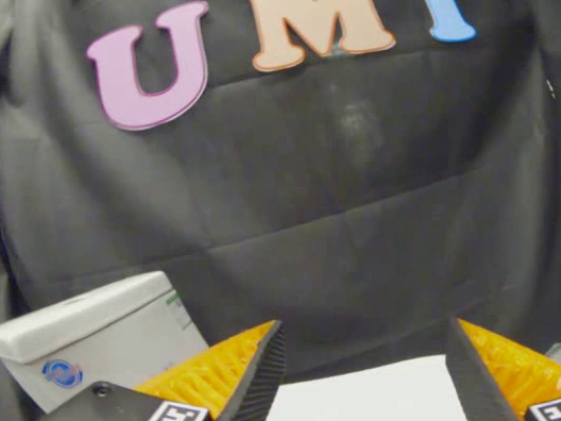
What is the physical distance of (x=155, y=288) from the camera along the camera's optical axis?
1.926 ft

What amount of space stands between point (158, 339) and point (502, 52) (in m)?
1.10

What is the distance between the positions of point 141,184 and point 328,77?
0.49 meters

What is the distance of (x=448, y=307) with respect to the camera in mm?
773

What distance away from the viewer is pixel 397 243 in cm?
75.6

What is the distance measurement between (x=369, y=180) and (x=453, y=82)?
0.35 meters

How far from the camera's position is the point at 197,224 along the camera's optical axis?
0.74 meters

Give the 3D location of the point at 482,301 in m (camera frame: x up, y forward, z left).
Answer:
(-0.286, 0.772, -0.512)

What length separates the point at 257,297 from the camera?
2.495ft

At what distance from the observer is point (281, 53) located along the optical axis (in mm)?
698

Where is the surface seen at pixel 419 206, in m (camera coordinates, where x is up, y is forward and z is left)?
(0.008, 0.750, -0.314)

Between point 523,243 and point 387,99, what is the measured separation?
0.56m

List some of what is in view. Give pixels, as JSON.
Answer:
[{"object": "white tank", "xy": [91, 332]}]

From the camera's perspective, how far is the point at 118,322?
449 millimetres

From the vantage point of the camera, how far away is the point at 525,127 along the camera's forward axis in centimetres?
74.1
